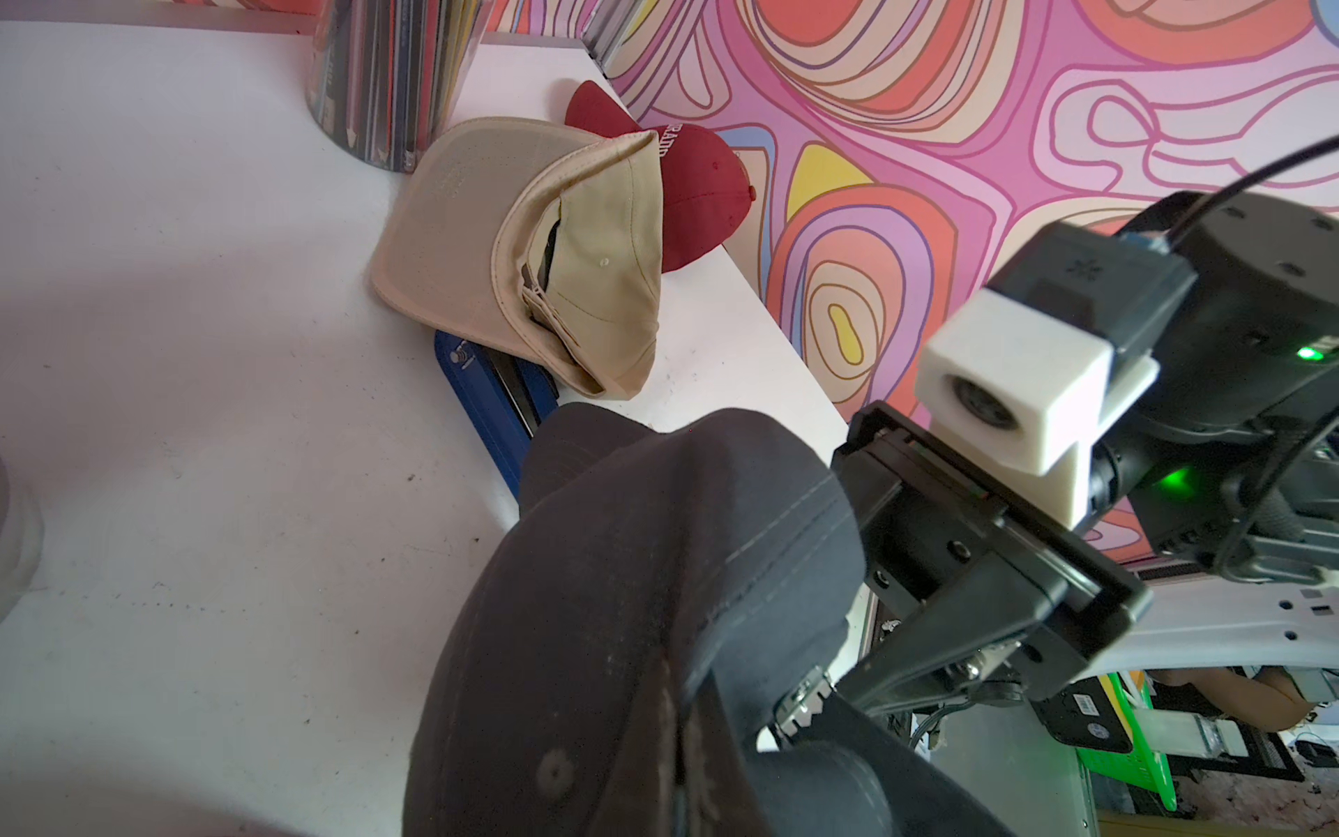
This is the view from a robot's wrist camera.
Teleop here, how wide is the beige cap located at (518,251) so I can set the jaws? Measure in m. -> 0.219 meters
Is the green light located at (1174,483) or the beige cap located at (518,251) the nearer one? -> the green light
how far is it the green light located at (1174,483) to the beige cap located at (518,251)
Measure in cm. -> 37.6 centimeters
